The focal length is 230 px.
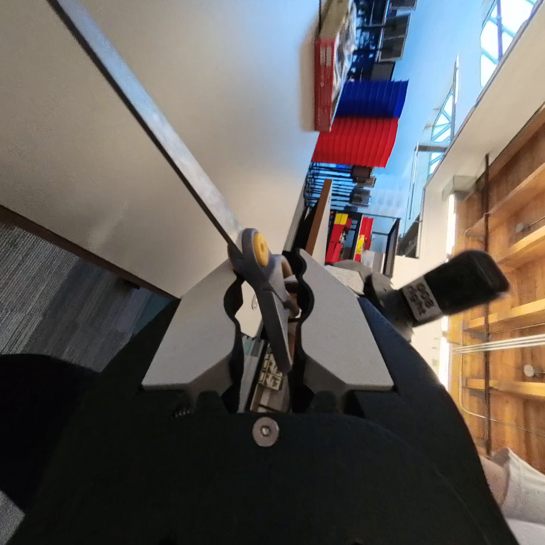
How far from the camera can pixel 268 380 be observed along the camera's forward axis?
3.621 m

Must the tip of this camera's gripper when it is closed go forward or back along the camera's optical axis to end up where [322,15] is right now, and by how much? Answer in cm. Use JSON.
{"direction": "forward", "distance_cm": 30.1}

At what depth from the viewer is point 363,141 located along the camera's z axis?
343.1 centimetres

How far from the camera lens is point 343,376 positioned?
0.213ft

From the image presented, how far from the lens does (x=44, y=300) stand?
2.462 ft

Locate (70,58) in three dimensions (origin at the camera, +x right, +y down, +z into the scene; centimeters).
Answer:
(-8.9, -9.5, 10.1)

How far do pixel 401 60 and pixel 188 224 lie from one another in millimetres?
4713

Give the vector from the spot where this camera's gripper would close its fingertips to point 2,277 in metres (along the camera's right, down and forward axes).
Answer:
(-0.760, 0.028, 0.491)

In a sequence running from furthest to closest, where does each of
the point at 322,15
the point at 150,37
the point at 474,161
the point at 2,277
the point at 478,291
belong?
the point at 474,161
the point at 2,277
the point at 322,15
the point at 478,291
the point at 150,37

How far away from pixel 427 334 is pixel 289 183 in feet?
14.972

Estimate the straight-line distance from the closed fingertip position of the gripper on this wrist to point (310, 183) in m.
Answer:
4.703

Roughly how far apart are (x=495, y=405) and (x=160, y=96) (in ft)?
16.163

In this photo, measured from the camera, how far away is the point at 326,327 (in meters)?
0.080

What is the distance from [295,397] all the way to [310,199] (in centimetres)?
486.5

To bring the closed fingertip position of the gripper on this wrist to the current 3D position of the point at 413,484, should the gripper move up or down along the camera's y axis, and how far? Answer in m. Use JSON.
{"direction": "down", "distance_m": 0.054}

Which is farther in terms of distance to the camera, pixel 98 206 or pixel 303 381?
pixel 98 206

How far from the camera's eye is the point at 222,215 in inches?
3.78

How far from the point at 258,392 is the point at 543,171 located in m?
5.118

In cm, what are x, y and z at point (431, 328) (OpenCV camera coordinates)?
(275.1, 96.3, 394.6)

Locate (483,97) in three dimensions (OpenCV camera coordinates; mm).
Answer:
(3156, -2621, 3419)

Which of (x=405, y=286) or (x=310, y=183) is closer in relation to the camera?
(x=405, y=286)

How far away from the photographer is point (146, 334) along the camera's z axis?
0.078m

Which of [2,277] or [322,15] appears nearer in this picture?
[322,15]

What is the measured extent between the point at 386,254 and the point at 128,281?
15.322ft

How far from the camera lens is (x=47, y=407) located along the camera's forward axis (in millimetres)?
370

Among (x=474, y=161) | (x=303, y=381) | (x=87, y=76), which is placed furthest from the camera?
(x=474, y=161)

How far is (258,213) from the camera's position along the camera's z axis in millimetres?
349
